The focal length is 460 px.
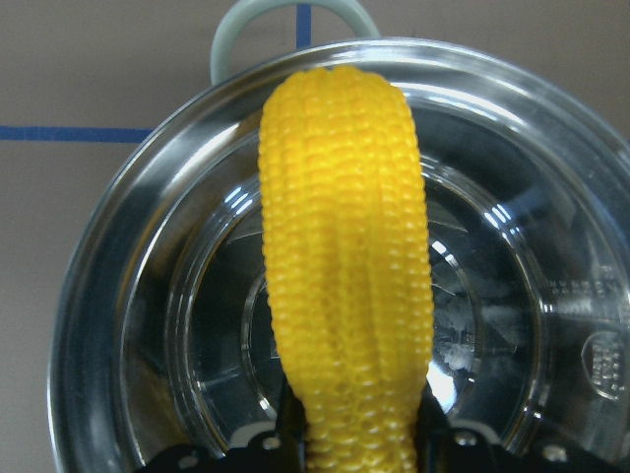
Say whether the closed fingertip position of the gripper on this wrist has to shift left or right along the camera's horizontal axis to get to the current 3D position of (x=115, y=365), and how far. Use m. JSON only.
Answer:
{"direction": "left", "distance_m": 0.089}

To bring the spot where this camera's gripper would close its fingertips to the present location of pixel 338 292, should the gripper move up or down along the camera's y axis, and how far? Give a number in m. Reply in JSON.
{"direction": "up", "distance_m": 0.043}

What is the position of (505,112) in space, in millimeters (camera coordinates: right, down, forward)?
(73, -48, 178)

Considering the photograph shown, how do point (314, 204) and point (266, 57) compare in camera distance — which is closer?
point (314, 204)

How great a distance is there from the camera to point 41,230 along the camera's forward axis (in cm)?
29.0

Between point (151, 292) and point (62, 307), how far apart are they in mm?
37

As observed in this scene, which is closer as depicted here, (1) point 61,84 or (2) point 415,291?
(2) point 415,291

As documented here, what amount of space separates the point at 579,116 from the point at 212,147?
0.459 ft

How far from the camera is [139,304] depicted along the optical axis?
0.601ft

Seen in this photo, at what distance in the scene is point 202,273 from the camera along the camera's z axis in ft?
0.75

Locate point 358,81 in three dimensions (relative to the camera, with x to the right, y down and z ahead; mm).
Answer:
(11, -45, 132)

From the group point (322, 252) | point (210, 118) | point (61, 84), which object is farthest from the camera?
point (61, 84)

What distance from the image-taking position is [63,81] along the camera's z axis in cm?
30.1

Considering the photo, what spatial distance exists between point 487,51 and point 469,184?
13.0cm

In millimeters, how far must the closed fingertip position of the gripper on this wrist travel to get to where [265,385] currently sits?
102

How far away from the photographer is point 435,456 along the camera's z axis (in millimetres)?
111

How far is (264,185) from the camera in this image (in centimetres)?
13.4

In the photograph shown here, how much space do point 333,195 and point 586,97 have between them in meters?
0.27

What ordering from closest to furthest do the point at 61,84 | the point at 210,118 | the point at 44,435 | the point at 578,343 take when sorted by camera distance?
the point at 210,118 → the point at 578,343 → the point at 44,435 → the point at 61,84

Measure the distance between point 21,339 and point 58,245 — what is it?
62mm

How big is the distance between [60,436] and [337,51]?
0.17m

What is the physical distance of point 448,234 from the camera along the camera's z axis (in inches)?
10.12

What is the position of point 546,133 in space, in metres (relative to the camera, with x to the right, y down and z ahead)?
(0.089, -0.040, 0.178)

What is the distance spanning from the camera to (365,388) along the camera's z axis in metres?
0.12

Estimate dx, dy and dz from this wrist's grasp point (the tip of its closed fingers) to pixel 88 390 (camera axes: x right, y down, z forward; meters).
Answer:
(-0.095, -0.003, 0.002)

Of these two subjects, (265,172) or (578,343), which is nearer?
(265,172)

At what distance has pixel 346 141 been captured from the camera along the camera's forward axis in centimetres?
12.5
